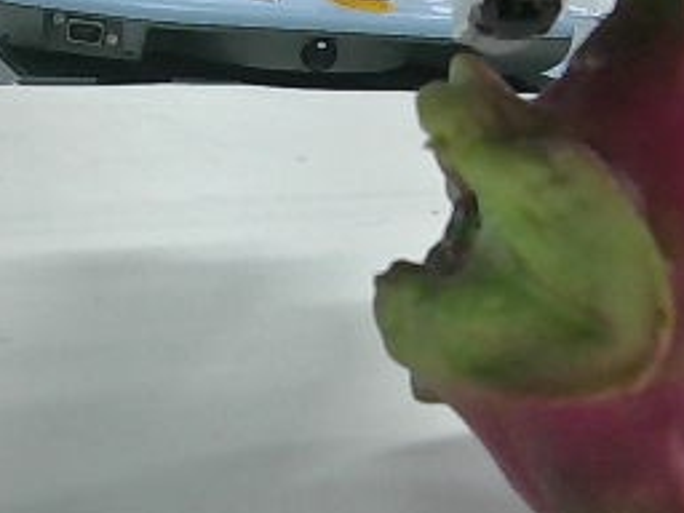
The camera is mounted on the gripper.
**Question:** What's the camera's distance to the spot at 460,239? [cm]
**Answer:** It's about 16.8 cm away.

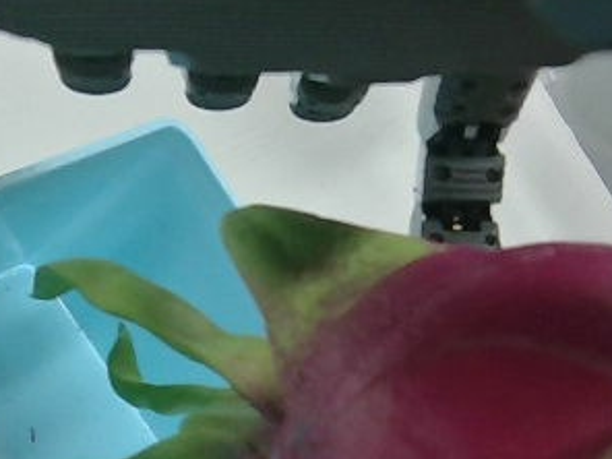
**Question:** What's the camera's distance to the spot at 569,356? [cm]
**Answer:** It's about 11.3 cm away.

